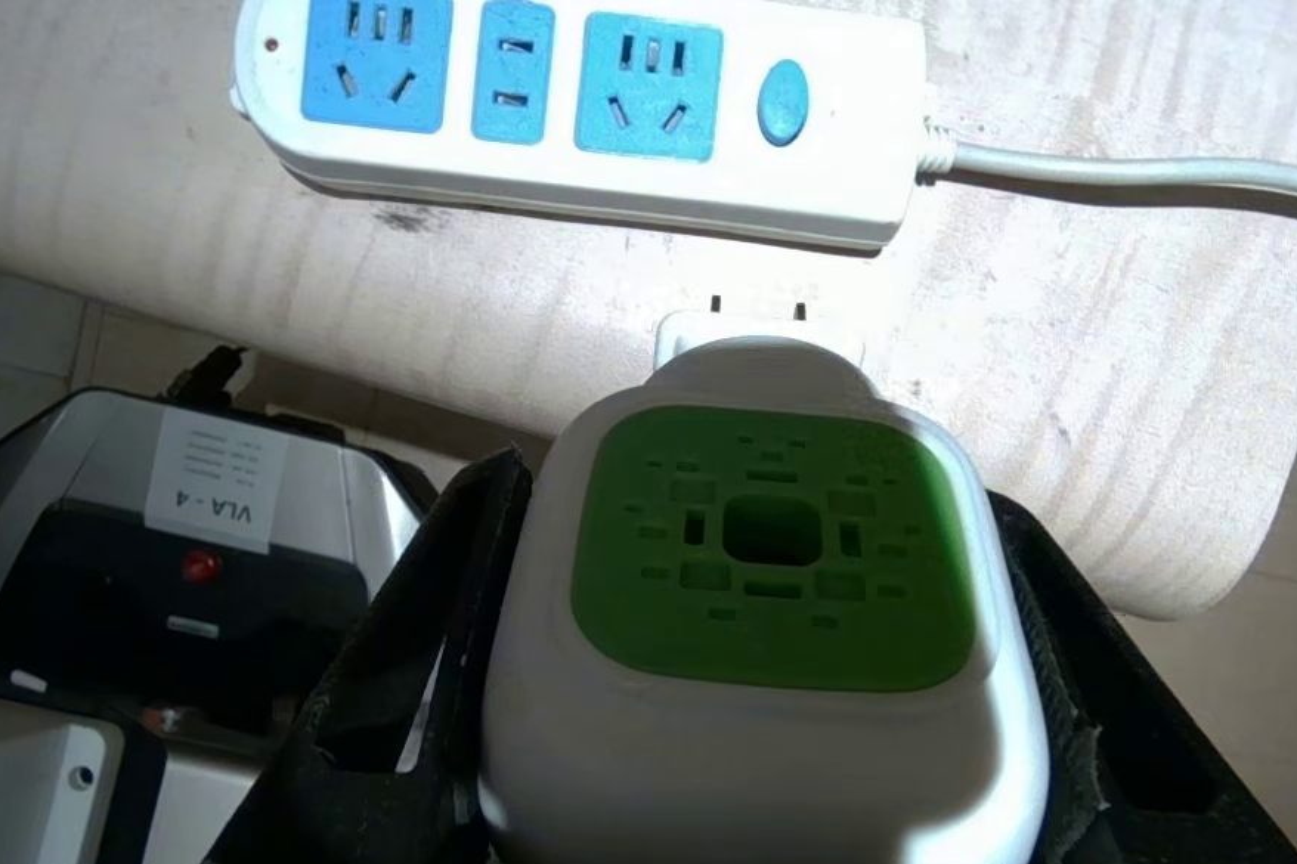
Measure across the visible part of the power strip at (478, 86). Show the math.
True size ≈ 18.3 cm
Endpoints: (236, 59), (929, 138)
Size in pixels = √((929 − 236)² + (138 − 59)²) = 697 px
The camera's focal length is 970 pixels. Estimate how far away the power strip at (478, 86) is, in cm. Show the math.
Depth = focal length × true size / size in pixels = 970 × 18.3 / 697 = 25.5 cm
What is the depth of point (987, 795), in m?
0.08
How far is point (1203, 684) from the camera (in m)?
1.03
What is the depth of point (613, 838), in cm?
7.7
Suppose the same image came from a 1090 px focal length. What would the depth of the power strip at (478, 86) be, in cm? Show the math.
Depth = focal length × true size / size in pixels = 1090 × 18.3 / 697 = 28.6 cm
